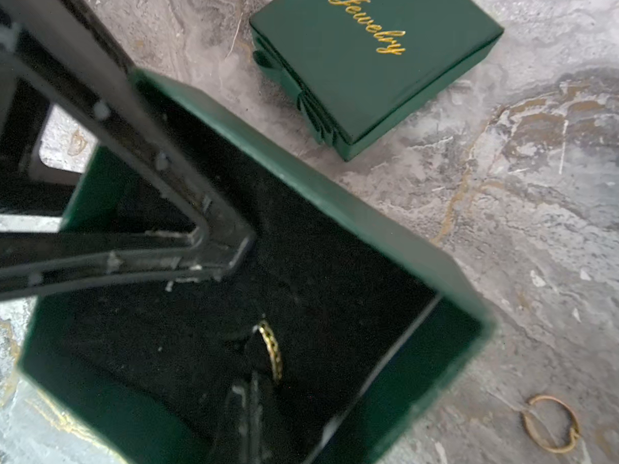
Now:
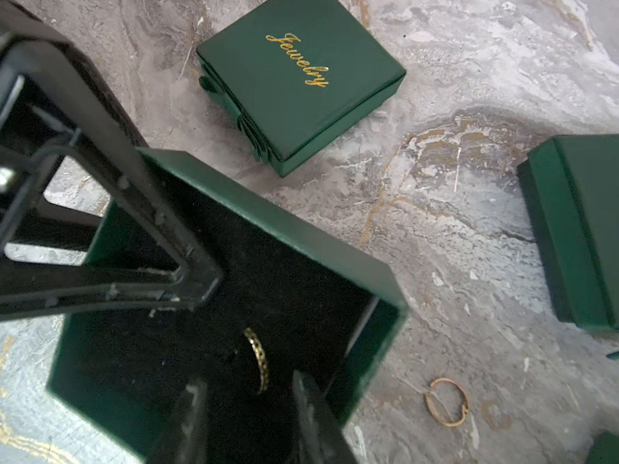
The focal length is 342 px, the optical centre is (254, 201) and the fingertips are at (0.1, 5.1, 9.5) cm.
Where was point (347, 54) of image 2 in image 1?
[429, 13]
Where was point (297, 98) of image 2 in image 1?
[368, 69]
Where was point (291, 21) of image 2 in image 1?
out of view
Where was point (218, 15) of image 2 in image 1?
out of view
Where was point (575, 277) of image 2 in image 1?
out of view
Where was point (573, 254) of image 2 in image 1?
out of view
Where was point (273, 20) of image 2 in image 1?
out of view
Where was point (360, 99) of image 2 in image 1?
[446, 65]
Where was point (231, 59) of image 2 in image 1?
[288, 28]
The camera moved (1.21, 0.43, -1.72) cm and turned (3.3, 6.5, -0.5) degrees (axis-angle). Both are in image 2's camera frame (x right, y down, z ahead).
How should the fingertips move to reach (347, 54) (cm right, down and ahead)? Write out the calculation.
Same point in image 1: (429, 13)
Lens distortion: small
Without the rotation = (429, 13) rotated by (-3.3, -6.5, 0.5) degrees = (380, 47)
Shift in x = 380 − 347 = 33 px
Pixels from centre = 380 − 254 = 126 px
Depth = (focal length × move right − pixels from centre × move ahead) ÷ shift = (342 × 1.21 − 126 × (-1.72)) ÷ 33 = (413.82 − (-216.72)) ÷ 33 = 630.54 ÷ 33 = 19.1 cm
Right of the camera ≈ 5.2 cm
Down from the camera ≈ -7.7 cm
Offset = (right, down, depth) − fingertips = (5.2, -7.7, 19.1) − (0.1, 5.1, 9.5) = (5.1, -12.8, 9.6) cm
Between the fingers? no
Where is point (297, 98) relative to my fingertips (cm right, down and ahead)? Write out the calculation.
Same point in image 1: (368, 69)
Lens distortion: small
Without the rotation = (368, 69) rotated by (-3.3, -6.5, 0.5) degrees = (325, 96)
Shift in x = 325 − 297 = 28 px
Pixels from centre = 325 − 254 = 71 px
Depth = (focal length × move right − pixels from centre × move ahead) ÷ shift = (342 × 1.21 − 71 × (-1.72)) ÷ 28 = (413.82 − (-122.12)) ÷ 28 = 535.94 ÷ 28 = 19.1 cm
Right of the camera ≈ 2.4 cm
Down from the camera ≈ -5.4 cm
Offset = (right, down, depth) − fingertips = (2.4, -5.4, 19.1) − (0.1, 5.1, 9.5) = (2.3, -10.5, 9.6) cm
Between the fingers? no
